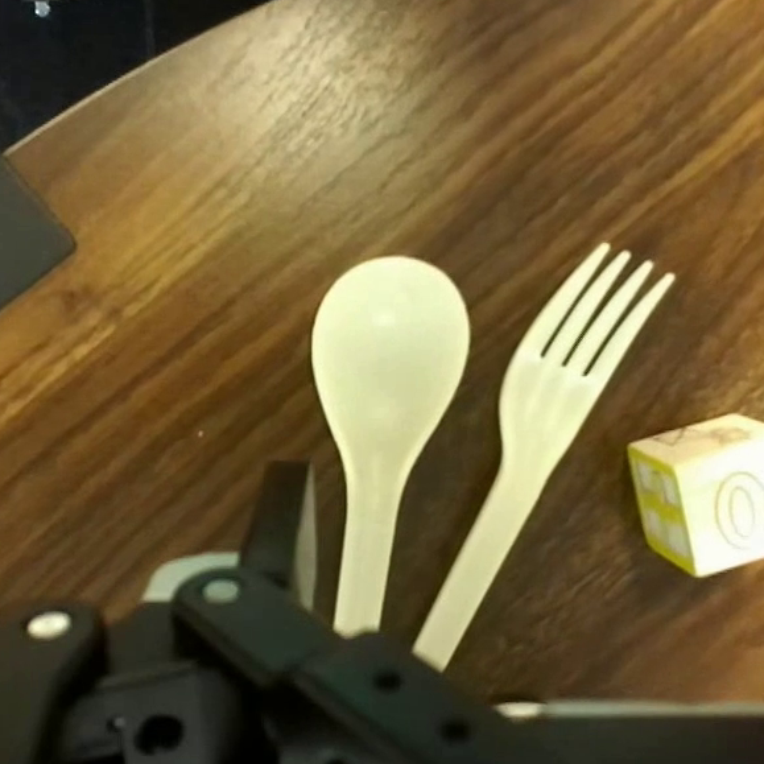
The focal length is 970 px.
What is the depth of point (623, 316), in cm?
24.4
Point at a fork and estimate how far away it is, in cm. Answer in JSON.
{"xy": [556, 376], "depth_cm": 24.3}
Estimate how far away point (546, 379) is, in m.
0.24
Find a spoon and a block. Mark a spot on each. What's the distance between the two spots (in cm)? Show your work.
Spoon: at (392, 327), depth ≈ 22.9 cm
Block: at (714, 473), depth ≈ 23.1 cm
Difference in the image plane ≈ 8.4 cm
Depth difference = 23.1 - 22.9 = 0.2 cm
Distance = √(difference in the image plane² + depth difference²) = √(8.4² + 0.2²) = 8.4 cm
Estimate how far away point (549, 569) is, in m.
0.26
